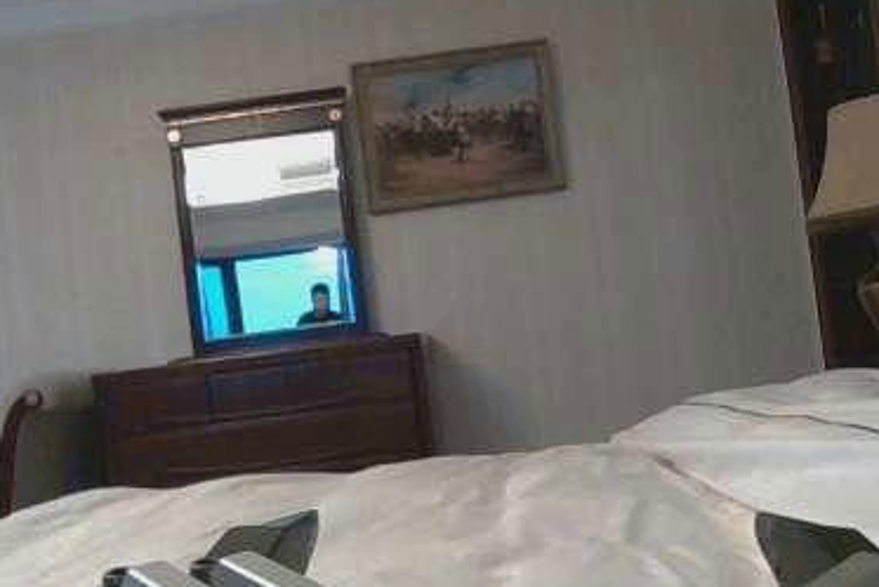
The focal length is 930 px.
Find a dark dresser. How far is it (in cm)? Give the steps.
Location: (335, 406)
Edges: (105, 437), (425, 394)
Span in the image = sqrt((425 - 105)^2 + (437 - 394)^2) = 323 px
Actual span: about 111.8 cm
Distance = focal length * actual span / span in the image = 930 * 111.8 / 323 = 321.9 cm
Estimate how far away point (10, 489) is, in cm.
294.7
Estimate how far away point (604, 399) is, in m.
3.670
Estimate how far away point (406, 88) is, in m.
3.690
